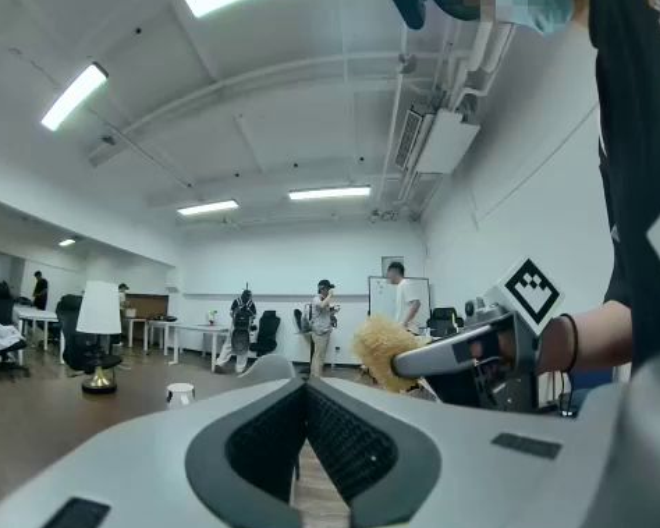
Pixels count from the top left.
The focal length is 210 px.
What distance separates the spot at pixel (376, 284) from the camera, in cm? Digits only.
374.2
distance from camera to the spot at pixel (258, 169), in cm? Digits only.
342.5
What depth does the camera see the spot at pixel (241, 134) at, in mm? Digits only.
2657
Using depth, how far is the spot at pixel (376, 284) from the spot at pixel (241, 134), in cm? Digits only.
329.0
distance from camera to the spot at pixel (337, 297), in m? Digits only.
4.320
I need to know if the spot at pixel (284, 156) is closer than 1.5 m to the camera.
Nope
